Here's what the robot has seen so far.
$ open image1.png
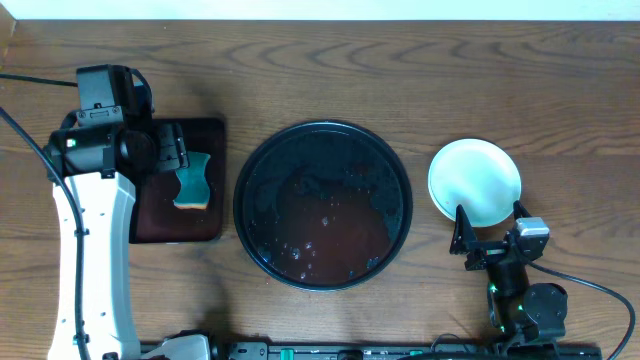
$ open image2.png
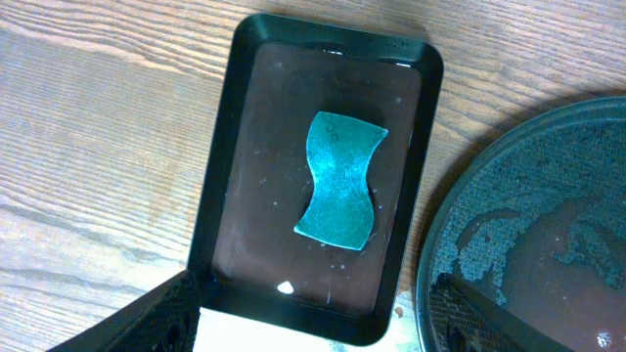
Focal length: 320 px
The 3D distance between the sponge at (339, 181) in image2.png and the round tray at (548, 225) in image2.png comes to 20.3 cm.
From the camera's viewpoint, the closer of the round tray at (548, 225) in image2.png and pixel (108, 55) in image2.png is the round tray at (548, 225) in image2.png.
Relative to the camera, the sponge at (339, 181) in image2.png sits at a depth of 29.2 cm.
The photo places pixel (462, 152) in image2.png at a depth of 31.5 cm.
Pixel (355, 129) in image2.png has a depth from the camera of 28.9 cm.
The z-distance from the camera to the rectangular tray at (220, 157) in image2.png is 30.7 cm.
